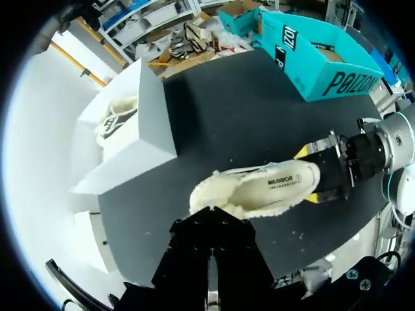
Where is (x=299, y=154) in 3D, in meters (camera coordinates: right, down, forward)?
(0.175, -0.009, 0.232)

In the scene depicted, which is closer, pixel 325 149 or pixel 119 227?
pixel 325 149

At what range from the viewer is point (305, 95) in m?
0.265

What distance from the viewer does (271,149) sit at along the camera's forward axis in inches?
11.17

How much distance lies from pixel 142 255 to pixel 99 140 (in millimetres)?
437

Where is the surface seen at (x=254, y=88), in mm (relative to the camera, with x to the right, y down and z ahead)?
(118, -194, 324)

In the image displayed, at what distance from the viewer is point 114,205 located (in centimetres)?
35.8

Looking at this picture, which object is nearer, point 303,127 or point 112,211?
point 303,127

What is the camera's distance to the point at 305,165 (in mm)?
220

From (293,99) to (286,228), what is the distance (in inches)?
12.54

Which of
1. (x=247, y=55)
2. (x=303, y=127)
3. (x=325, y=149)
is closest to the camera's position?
(x=325, y=149)

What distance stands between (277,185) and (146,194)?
319mm

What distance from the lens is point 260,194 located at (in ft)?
0.792

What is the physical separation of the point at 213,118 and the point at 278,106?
0.559 ft

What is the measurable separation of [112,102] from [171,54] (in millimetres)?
1541

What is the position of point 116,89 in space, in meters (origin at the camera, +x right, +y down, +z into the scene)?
(-0.315, -0.231, 0.331)

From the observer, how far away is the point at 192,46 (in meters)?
1.149

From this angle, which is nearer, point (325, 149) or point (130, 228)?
point (325, 149)

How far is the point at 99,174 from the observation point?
0.245 meters

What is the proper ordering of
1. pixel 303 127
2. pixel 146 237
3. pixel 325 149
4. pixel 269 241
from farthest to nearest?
pixel 146 237 → pixel 303 127 → pixel 269 241 → pixel 325 149

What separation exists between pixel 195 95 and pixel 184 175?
0.228 meters

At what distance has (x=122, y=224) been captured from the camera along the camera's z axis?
337 mm

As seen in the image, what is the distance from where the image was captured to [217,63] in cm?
37.5
